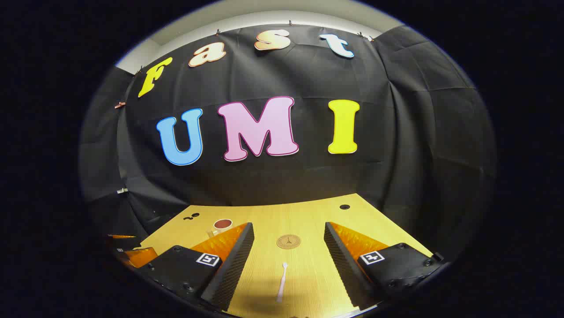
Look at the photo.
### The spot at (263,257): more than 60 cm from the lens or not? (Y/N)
N

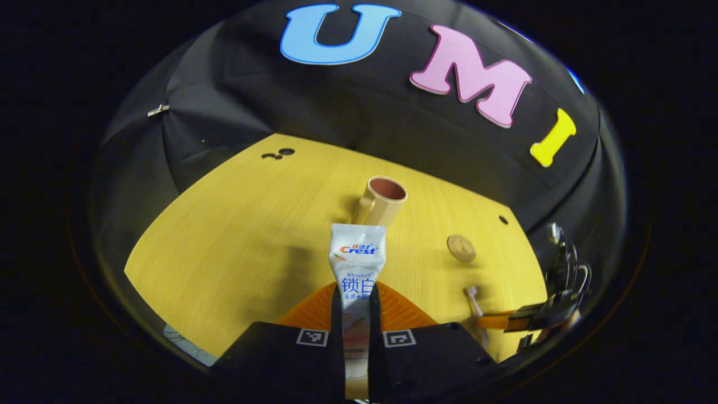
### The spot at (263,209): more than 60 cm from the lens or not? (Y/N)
N

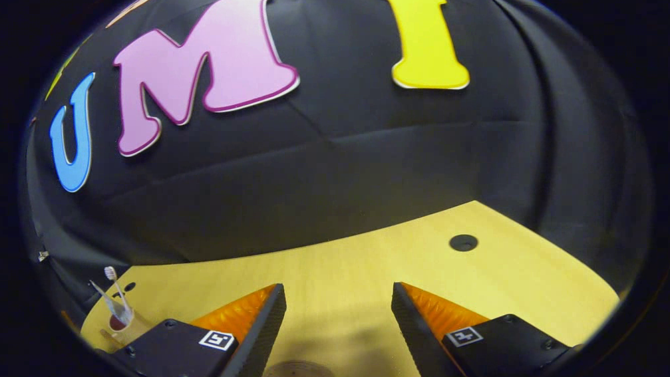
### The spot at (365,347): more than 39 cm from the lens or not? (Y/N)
N

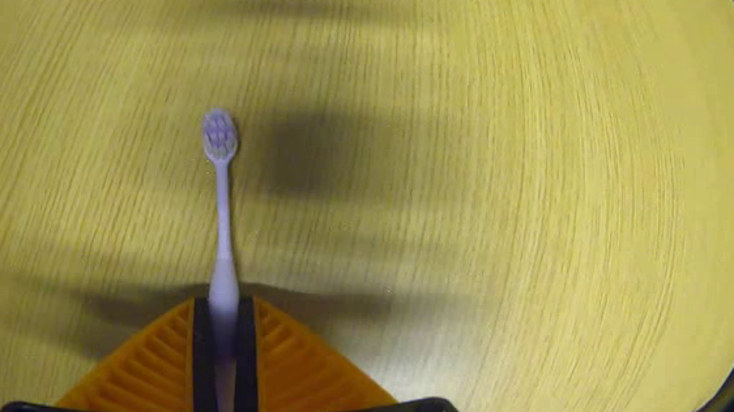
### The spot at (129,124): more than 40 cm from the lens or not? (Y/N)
N

